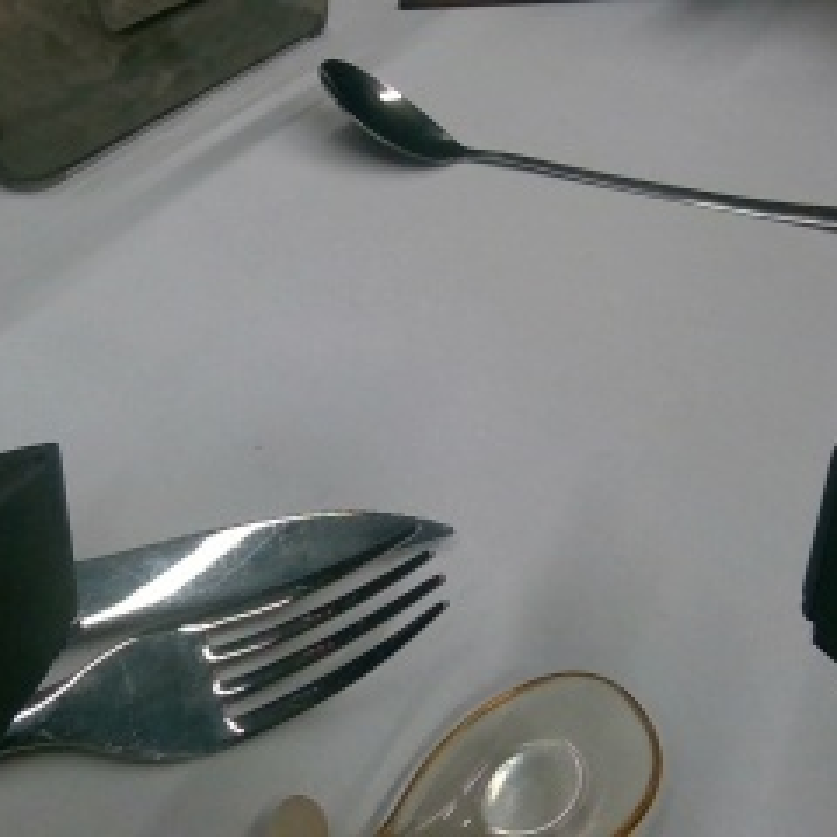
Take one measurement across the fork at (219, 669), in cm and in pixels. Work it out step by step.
Actual span ≈ 2.1 cm
Opposite edges: (205, 623), (240, 740)
Span in pixels = √((240 − 205)² + (740 − 623)²) = 122 px
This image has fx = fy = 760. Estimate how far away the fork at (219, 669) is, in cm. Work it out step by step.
Depth = focal length × actual span / span in pixels = 760 × 2.1 / 122 = 13.1 cm
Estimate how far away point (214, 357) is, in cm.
18.0
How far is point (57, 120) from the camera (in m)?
0.203
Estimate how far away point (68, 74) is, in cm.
19.9
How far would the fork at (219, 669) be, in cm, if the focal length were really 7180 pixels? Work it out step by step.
Depth = focal length × actual span / span in pixels = 7180 × 2.1 / 122 = 123.6 cm
